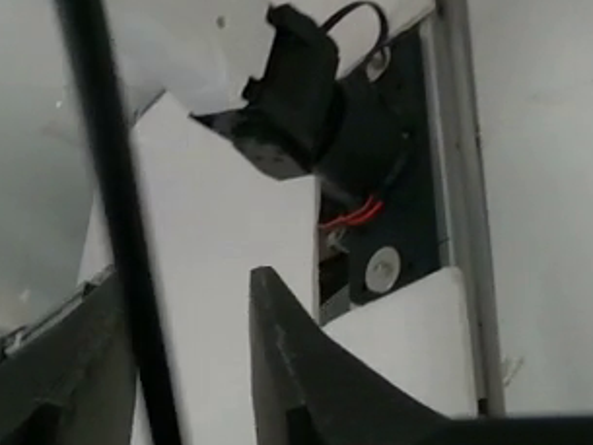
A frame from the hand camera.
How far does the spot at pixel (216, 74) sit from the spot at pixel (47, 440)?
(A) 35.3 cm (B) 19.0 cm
A
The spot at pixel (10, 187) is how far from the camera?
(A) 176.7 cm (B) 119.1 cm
B
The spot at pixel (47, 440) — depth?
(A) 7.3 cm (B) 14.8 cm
A
